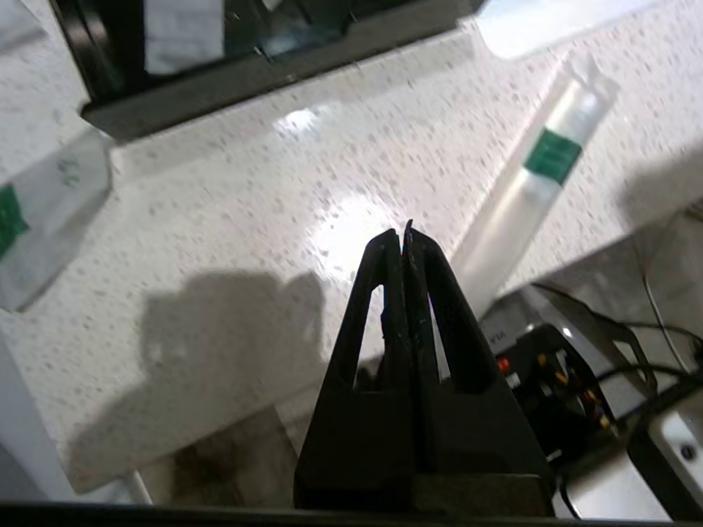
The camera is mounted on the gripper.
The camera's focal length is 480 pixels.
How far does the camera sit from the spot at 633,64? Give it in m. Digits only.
0.303
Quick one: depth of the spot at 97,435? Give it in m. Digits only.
0.258
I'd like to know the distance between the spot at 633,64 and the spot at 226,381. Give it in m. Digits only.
0.319
